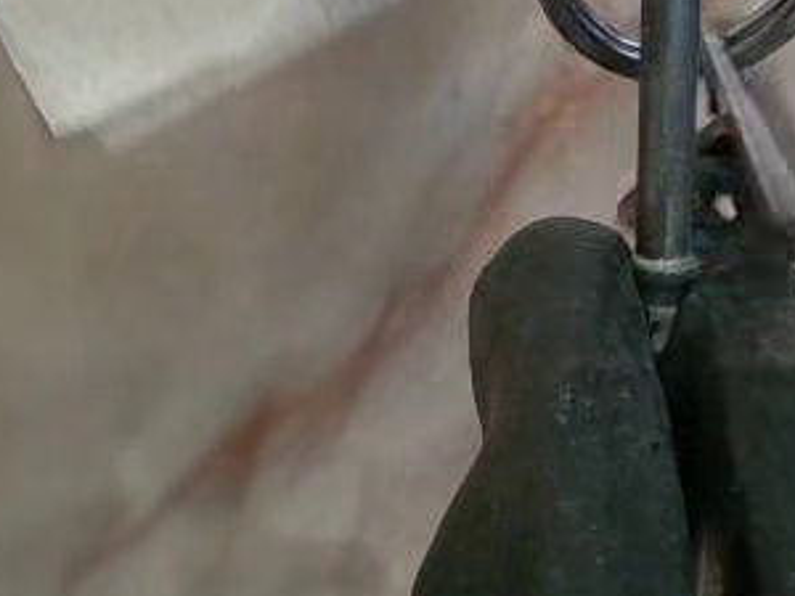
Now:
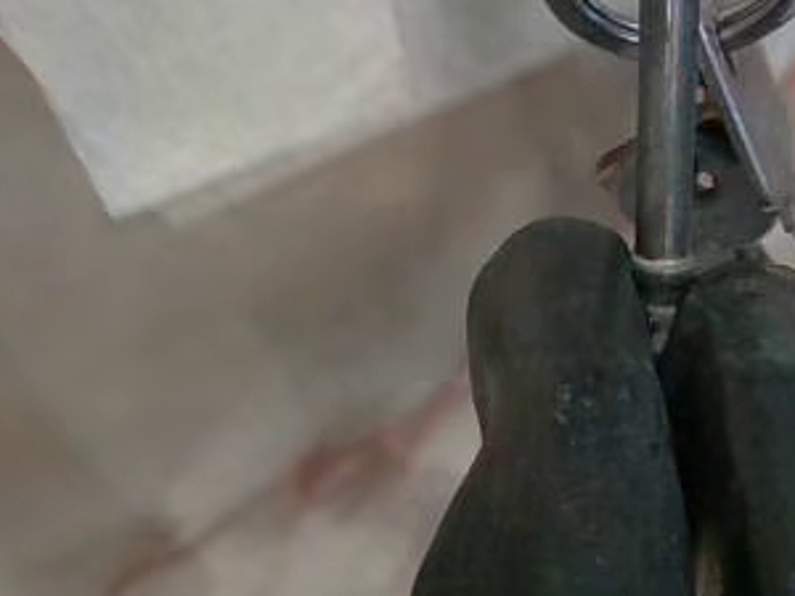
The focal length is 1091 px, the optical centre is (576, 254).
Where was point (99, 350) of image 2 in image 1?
[44, 295]
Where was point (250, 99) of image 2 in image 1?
[178, 11]
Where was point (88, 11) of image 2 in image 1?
out of view
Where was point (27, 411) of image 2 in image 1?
out of view
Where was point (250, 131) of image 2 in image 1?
[179, 46]
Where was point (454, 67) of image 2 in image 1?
out of view
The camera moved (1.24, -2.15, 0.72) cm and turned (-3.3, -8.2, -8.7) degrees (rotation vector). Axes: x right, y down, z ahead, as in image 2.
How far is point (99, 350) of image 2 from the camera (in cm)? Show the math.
Match in image 1: (44, 295)
Lens distortion: small
With the camera's turn undone = (44, 295) rotated by (3.3, 8.2, 8.7) degrees = (229, 167)
Parallax in y = 167 - 350 = -183 px
Pixels from centre = 167 - 254 = -87 px
Depth = (focal length * move down - pixels from centre * move ahead) / parallax = (1091 * (-2.15) - (-87) * 0.72) / (-183) = (-2345.65 - (-62.64)) / (-183) = -2283.01 / (-183) = 12.5 cm
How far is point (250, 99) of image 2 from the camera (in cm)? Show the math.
Match in image 1: (178, 11)
Lens distortion: small
With the camera's turn undone = (178, 11) rotated by (3.3, 8.2, 8.7) degrees = (386, -90)
Parallax in y = -90 - 99 = -189 px
Pixels from centre = -90 - 254 = -344 px
Depth = (focal length * move down - pixels from centre * move ahead) / parallax = (1091 * (-2.15) - (-344) * 0.72) / (-189) = (-2345.65 - (-247.68)) / (-189) = -2097.97 / (-189) = 11.1 cm
